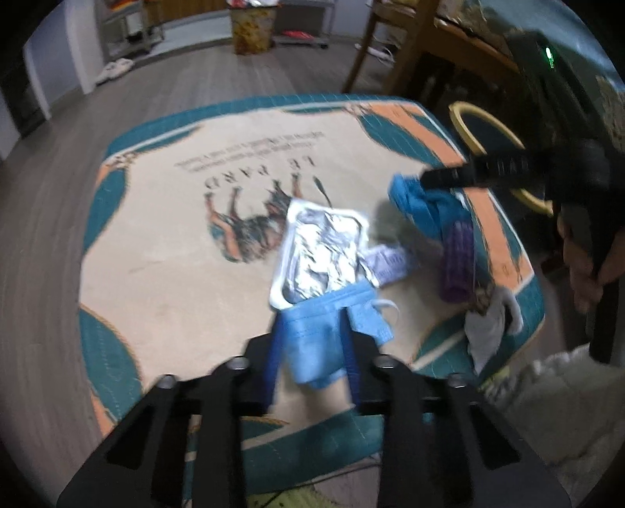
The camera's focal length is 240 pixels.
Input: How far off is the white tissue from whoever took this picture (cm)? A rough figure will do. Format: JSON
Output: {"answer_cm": 17}
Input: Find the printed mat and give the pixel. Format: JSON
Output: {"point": [176, 274]}
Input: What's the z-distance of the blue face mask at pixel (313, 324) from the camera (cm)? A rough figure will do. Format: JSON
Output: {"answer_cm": 13}
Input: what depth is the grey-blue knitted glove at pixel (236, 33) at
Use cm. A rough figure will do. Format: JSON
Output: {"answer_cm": null}
